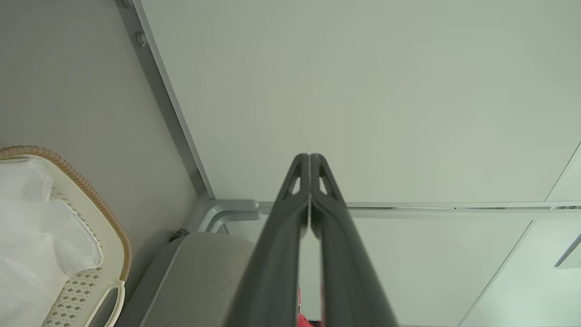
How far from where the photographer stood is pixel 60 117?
0.509m

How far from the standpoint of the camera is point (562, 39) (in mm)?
472

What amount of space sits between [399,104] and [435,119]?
10.0 centimetres

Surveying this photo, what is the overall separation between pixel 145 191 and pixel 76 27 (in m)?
0.423

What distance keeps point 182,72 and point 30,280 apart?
548 mm

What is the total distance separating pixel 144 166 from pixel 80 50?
31.6 cm

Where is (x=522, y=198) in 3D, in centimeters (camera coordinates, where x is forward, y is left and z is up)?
(71.4, -70.9, -10.7)

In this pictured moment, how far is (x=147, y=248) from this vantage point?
72.7 cm

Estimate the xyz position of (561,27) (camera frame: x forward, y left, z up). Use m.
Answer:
(0.461, -0.554, 0.280)

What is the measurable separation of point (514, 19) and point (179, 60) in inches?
30.74

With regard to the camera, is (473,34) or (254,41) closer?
(473,34)

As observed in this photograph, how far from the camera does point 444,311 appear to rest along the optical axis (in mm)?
1089

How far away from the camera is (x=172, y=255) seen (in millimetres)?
755

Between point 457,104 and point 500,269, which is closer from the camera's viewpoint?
point 457,104

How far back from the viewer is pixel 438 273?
0.950m

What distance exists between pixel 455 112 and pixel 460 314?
1035mm

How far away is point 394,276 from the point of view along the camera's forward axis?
0.975 metres

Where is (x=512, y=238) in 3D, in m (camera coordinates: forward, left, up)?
(0.796, -0.757, -0.255)

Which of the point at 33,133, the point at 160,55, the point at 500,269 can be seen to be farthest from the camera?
the point at 500,269

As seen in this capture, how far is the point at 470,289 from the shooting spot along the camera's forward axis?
0.984 metres

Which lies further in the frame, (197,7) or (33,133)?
(197,7)

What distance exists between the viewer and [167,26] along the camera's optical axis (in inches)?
25.22

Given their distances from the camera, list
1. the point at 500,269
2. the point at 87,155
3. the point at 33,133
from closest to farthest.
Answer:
the point at 33,133
the point at 87,155
the point at 500,269
